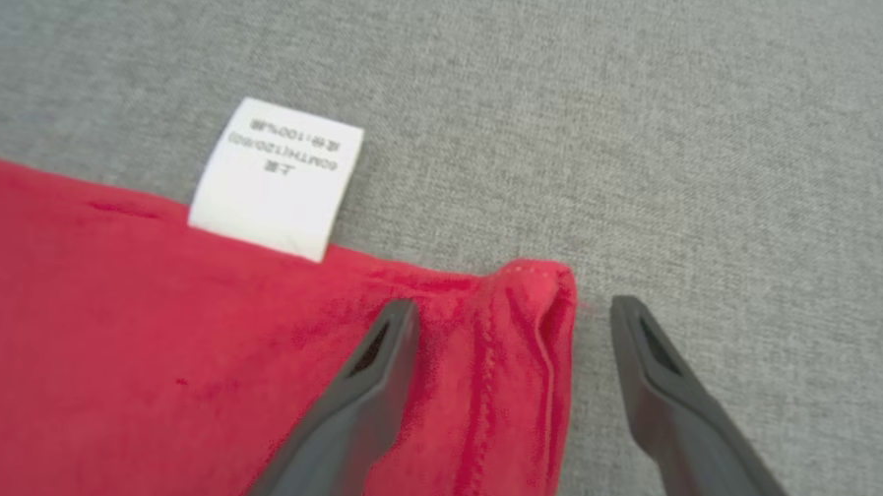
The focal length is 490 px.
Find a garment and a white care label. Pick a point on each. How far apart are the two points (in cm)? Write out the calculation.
Garment: pixel (107, 349), depth ≈ 9.1 cm
White care label: pixel (286, 153), depth ≈ 10.5 cm
Offset in the image plane ≈ 5.0 cm
Depth offset = 10.5 − 9.1 = 1.4 cm
Distance = √(offset in the image plane² + depth offset²) = √(5.0² + 1.4²) = 5.2 cm
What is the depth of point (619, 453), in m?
0.101
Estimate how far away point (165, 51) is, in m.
0.117
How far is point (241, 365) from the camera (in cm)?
9.4
